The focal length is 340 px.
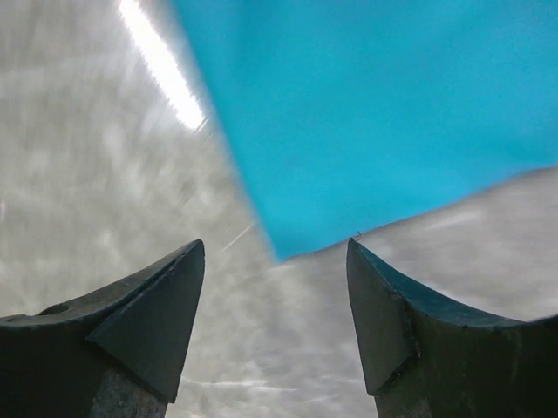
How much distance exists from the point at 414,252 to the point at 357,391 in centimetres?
10.8

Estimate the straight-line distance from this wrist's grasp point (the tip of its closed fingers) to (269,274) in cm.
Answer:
8.1

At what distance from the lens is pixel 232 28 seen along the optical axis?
0.191 m

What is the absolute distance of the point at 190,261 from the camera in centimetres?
12.8

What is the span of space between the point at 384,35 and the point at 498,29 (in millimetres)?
58

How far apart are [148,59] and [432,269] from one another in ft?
0.710

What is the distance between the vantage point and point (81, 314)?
0.227 ft

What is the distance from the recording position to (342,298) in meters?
0.223

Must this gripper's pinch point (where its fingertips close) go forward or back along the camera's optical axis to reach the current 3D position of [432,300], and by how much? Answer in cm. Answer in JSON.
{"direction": "back", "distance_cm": 6.5}

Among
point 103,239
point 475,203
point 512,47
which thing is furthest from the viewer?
point 103,239

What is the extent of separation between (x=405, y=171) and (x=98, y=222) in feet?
0.661

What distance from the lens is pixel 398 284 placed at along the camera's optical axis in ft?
0.314

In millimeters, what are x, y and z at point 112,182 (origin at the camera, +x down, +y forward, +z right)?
(-16, 225, -115)

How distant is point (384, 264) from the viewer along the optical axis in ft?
0.378

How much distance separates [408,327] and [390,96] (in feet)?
0.485

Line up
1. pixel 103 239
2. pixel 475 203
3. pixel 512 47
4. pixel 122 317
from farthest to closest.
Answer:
pixel 103 239, pixel 475 203, pixel 512 47, pixel 122 317

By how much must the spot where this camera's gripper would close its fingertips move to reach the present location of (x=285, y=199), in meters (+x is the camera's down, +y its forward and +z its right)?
(-0.023, 0.057, 0.005)

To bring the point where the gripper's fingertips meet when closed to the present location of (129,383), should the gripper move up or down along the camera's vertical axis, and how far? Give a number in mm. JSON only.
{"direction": "down", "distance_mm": 24}

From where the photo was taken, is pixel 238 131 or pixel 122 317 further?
pixel 238 131

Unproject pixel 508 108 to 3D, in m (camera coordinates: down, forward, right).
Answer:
(-0.054, 0.184, 0.121)

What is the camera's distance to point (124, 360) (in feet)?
0.255

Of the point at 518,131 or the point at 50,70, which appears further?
the point at 50,70

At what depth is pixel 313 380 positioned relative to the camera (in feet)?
0.783

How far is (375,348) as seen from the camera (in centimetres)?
9.9

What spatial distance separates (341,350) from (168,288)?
0.533ft

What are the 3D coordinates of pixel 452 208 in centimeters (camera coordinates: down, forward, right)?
(0.1, 20.3, 9.9)

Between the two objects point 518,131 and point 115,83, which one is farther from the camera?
point 115,83
